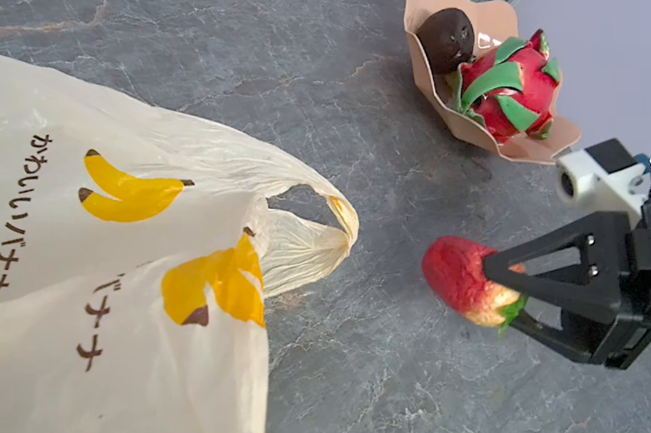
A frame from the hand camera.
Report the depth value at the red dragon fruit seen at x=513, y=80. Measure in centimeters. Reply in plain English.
The red dragon fruit seen at x=513, y=80 has a depth from the camera of 50.7 cm.
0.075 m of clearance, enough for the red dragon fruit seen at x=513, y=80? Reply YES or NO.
NO.
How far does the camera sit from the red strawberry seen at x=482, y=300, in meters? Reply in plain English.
Looking through the camera, the red strawberry seen at x=482, y=300 is about 0.342 m away.
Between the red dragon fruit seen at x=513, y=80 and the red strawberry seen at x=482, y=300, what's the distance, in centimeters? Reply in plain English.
The segment joining the red dragon fruit seen at x=513, y=80 and the red strawberry seen at x=482, y=300 has a length of 27.3 cm.
